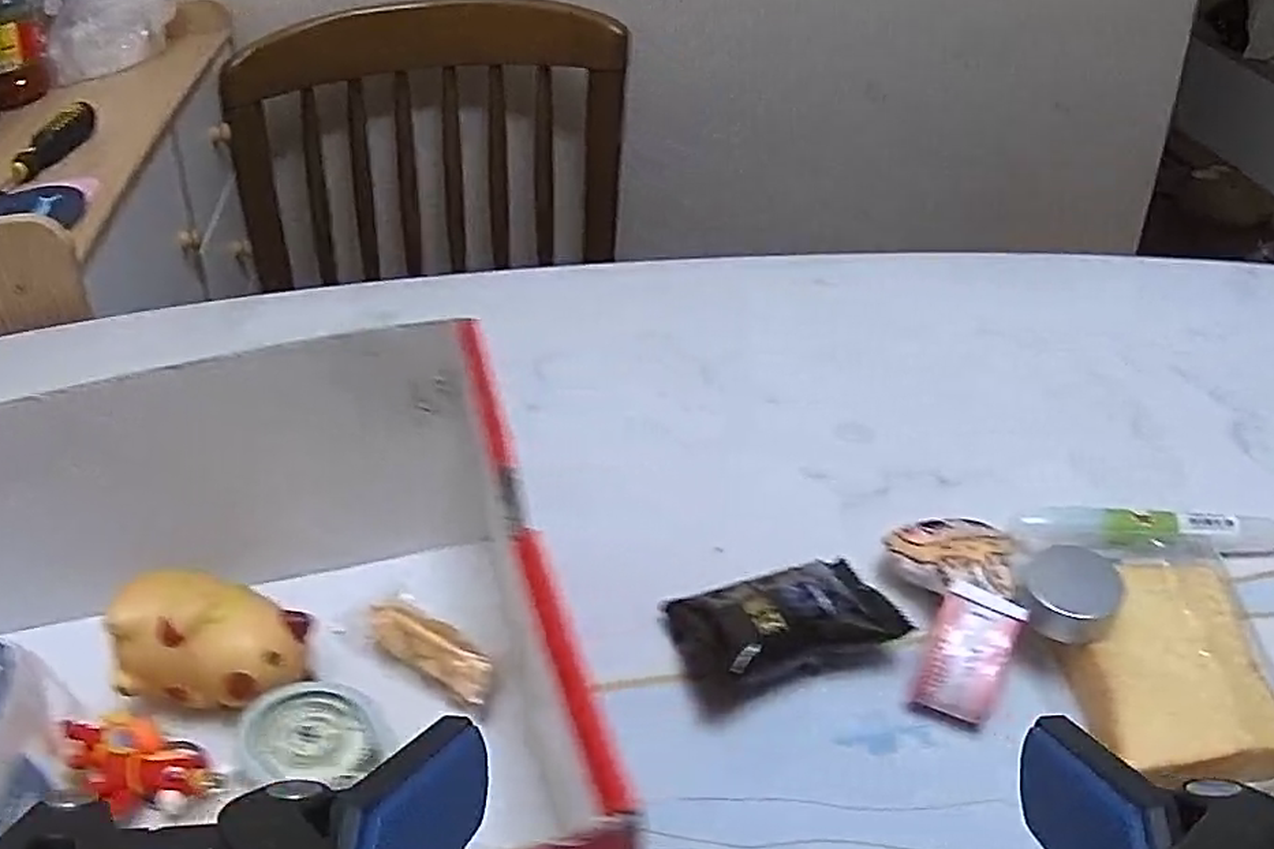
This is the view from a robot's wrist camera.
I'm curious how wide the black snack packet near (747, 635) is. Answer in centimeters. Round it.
4 cm.

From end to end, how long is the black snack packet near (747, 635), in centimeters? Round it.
8 cm.

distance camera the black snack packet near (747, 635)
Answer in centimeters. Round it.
36 cm.

